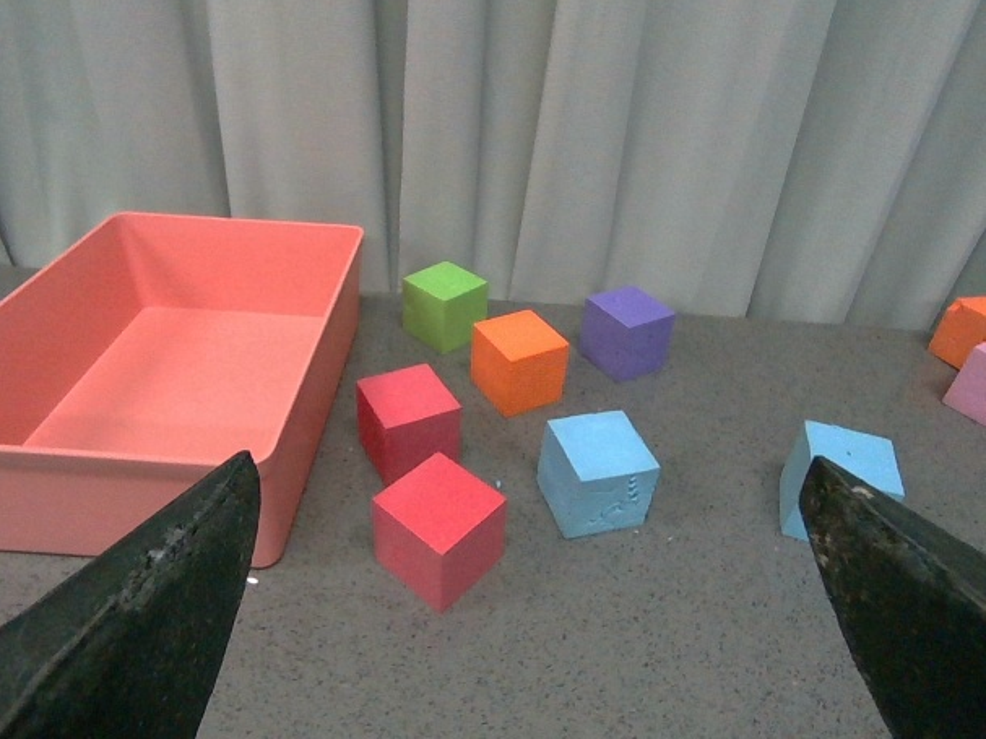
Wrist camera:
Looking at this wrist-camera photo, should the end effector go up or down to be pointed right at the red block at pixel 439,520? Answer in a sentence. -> As shown by the wrist cam, the gripper reaches the red block at pixel 439,520 in aim by moving down.
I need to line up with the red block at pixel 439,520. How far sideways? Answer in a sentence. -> The lateral shift required before the jaws line up with the red block at pixel 439,520 is 1.0 inches to the left.
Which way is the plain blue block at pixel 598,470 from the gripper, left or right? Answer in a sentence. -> For alignment with the plain blue block at pixel 598,470, the direction of travel is right.
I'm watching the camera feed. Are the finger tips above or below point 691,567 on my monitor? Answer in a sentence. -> The finger tips appear above point 691,567 in the picture.
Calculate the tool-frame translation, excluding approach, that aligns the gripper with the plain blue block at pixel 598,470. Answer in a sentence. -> The in-plane displacement from the gripper axis to the plain blue block at pixel 598,470 amounts to 3.0 inches to the right and 8.2 inches down.
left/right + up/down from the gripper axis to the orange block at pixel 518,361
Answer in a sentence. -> Aligning the claw with the orange block at pixel 518,361 in the end effector's frame takes 1.3 inches to the right and 7.8 inches down.
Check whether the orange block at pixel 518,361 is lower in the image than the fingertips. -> No.
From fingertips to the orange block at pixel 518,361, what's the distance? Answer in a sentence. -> From the end effector fingertips to the orange block at pixel 518,361 it is 16.8 inches.
